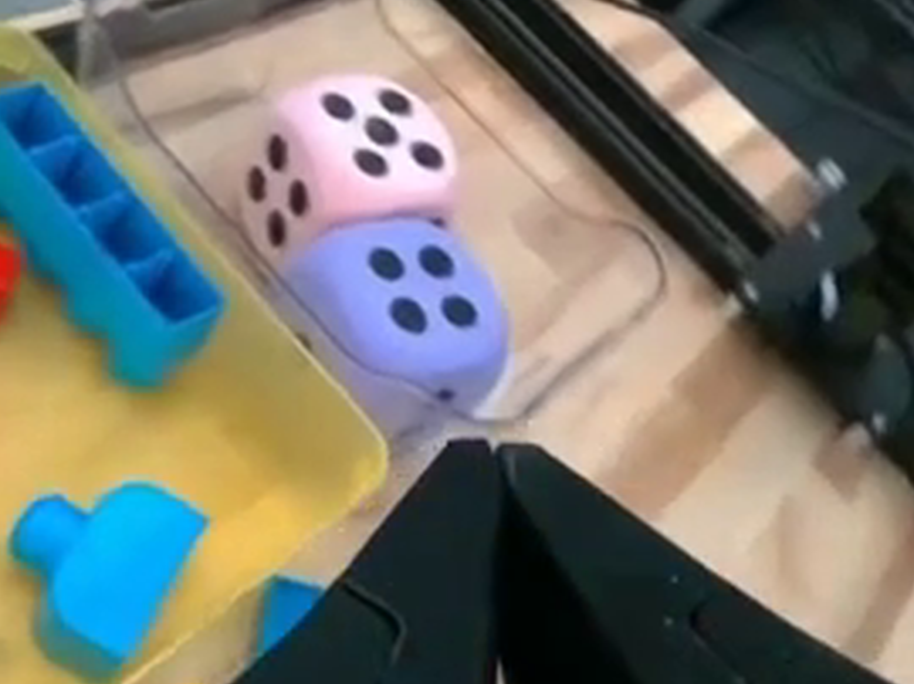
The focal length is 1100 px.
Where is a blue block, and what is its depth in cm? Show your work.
Position in the image: (140, 296)
Endpoints: (39, 265), (134, 194)
Size in pixels = √((134 - 39)² + (265 - 194)²) = 119 px
Real size ≈ 4.9 cm
Distance = focal length × real size / size in pixels = 1100 × 4.9 / 119 = 45.3 cm
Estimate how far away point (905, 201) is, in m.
0.602
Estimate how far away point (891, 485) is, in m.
0.653
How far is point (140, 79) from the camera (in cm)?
56.9
